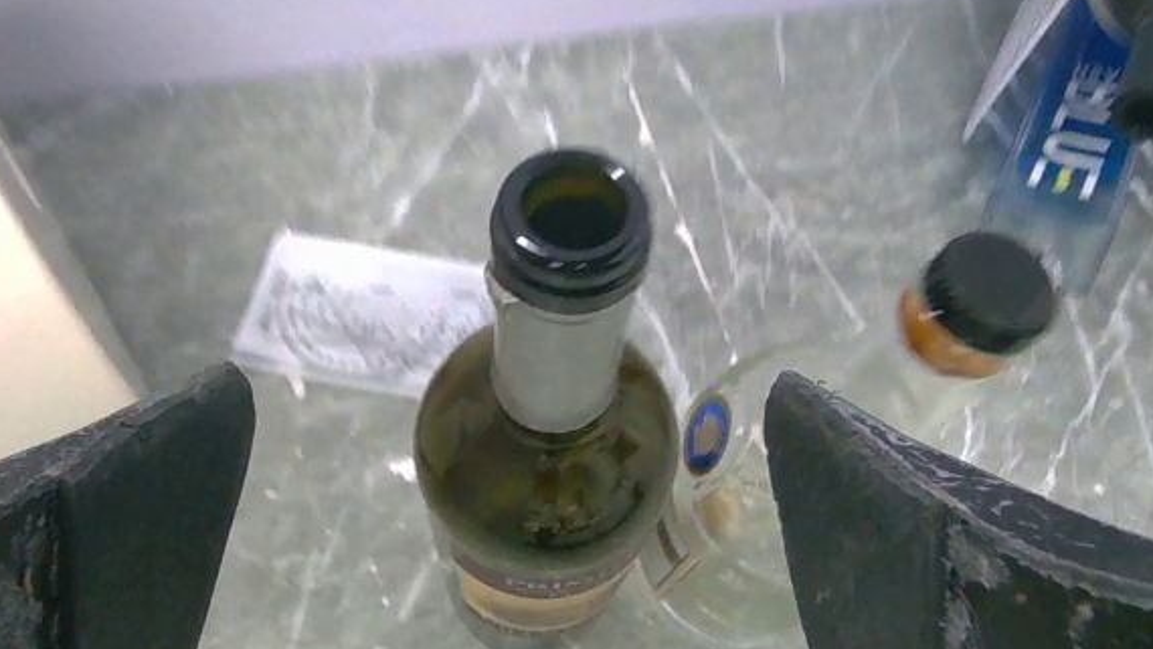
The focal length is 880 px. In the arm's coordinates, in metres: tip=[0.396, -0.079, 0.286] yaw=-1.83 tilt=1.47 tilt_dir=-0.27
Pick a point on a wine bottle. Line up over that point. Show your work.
Wine bottle: at (547, 413)
Spot straight below the gripper: (492, 564)
Error right in the image ~ 0.011 m
Error up in the image ~ 0.021 m
Image right, in the arm's axes = (cos(yaw), sin(yaw)) = (cos(-1.83), sin(-1.83)) = (-0.256, -0.967)
Image up, in the arm's axes = (-sin(yaw), cos(yaw)) = (0.967, -0.256)
Move = error right * image right + error up * image up = 0.011 * (-0.256, -0.967) + 0.021 * (0.967, -0.256) = (0.017, -0.016) m
Target = tip + move = (0.396, -0.079) + (0.017, -0.016) = (0.413, -0.095) m
Length of the move = sqrt(0.017**2 + (-0.016)**2) = 0.023 m
Lined up before moving (within 0.02 m)? 0.023 >= 0.02, so no
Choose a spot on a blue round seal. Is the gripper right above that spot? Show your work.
Blue round seal: at (706, 423)
Spot straight below the gripper: (492, 564)
Error right in the image ~ 0.069 m
Error up in the image ~ 0.053 m
Image right, in the arm's axes = (cos(yaw), sin(yaw)) = (cos(-1.83), sin(-1.83)) = (-0.256, -0.967)
Image up, in the arm's axes = (-sin(yaw), cos(yaw)) = (0.967, -0.256)
Move = error right * image right + error up * image up = 0.069 * (-0.256, -0.967) + 0.053 * (0.967, -0.256) = (0.034, -0.080) m
Target = tip + move = (0.396, -0.079) + (0.034, -0.080) = (0.430, -0.159) m
Length of the move = sqrt(0.034**2 + (-0.080)**2) = 0.087 m
Lined up (within 0.02 m)? 0.087 >= 0.02, so no
